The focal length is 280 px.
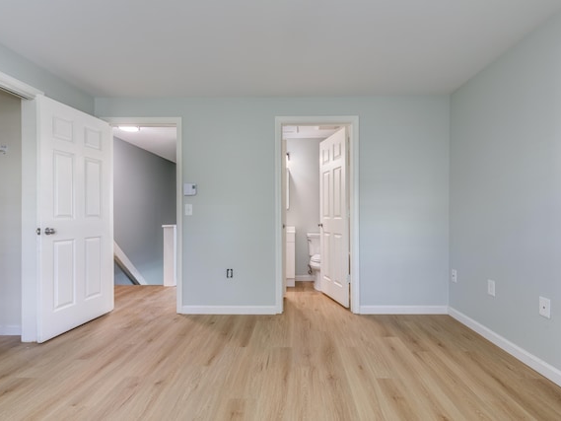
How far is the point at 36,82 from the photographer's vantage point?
2.29 meters

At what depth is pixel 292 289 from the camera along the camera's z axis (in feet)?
12.4

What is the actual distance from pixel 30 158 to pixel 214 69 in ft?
5.27

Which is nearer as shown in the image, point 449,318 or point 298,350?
point 298,350

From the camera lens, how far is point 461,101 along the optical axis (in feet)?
8.42

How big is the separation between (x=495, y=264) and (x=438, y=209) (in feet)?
2.53

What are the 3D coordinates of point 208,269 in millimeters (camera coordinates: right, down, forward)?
(-732, 604, 2860)

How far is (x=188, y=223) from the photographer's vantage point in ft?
9.41

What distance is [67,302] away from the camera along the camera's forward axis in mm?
2439

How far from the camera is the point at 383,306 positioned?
2804mm

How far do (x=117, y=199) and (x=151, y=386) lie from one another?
393 centimetres

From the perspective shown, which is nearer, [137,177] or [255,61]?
[255,61]

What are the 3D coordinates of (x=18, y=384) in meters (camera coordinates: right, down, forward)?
(-1.57, 1.04, 1.71)

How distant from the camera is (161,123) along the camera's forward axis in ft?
9.51

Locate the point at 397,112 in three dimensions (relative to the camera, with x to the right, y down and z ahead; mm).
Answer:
(1194, -992, 2798)

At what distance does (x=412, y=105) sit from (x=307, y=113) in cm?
107

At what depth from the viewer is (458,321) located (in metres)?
2.56

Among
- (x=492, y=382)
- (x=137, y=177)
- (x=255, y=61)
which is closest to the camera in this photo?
(x=492, y=382)

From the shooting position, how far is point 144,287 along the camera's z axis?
13.1 feet

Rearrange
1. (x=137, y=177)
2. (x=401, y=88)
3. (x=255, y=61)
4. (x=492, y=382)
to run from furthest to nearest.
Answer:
(x=137, y=177)
(x=401, y=88)
(x=255, y=61)
(x=492, y=382)

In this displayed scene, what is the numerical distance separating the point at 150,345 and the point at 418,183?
9.23 feet

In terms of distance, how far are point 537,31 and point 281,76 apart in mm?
1767

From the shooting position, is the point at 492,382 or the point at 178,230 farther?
the point at 178,230
